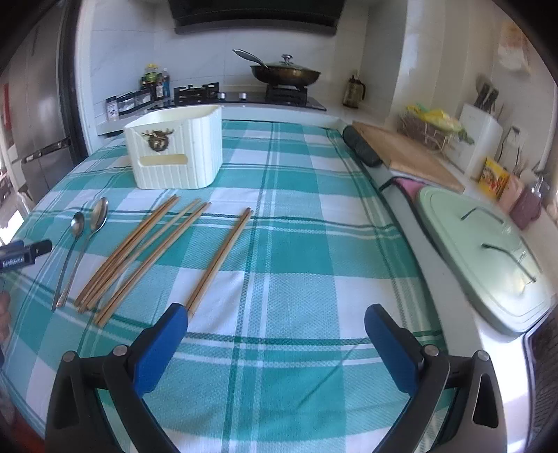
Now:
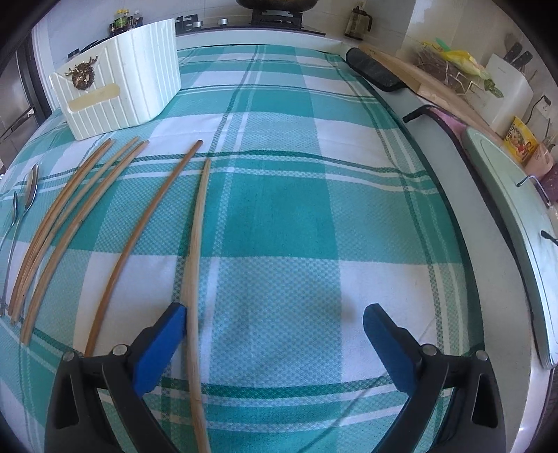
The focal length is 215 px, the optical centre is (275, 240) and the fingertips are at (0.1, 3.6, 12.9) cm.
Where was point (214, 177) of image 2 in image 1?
[261, 231]
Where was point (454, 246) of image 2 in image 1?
[412, 267]
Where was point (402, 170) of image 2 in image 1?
[376, 225]
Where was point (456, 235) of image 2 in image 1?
[413, 260]
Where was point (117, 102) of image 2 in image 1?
[184, 168]
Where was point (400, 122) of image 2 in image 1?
[378, 190]
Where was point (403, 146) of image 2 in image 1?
[378, 208]
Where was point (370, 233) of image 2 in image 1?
[353, 262]
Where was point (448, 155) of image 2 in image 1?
[406, 212]
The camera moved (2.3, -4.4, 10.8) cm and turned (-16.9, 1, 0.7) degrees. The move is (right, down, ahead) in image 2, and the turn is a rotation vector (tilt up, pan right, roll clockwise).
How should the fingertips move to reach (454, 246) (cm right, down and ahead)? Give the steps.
Match in image 1: (412, 267)
Lens distortion: too large to triangulate
Estimated depth ≈ 13.7 cm
Right of the camera ≈ 15.5 cm
Down from the camera ≈ 0.5 cm
From the fingertips = (right, down, depth) - fingertips = (15.5, 0.5, 13.7) - (0.1, 3.6, 12.9) = (15.4, -3.1, 0.8) cm
Would closing now pinch that exact spot? no
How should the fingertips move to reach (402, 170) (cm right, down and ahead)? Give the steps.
Match in image 1: (376, 225)
Lens distortion: too large to triangulate
Estimated depth ≈ 17.7 cm
Right of the camera ≈ 12.6 cm
Down from the camera ≈ -6.9 cm
From the fingertips = (right, down, depth) - fingertips = (12.6, -6.9, 17.7) - (0.1, 3.6, 12.9) = (12.5, -10.5, 4.8) cm
Would closing now pinch that exact spot? no
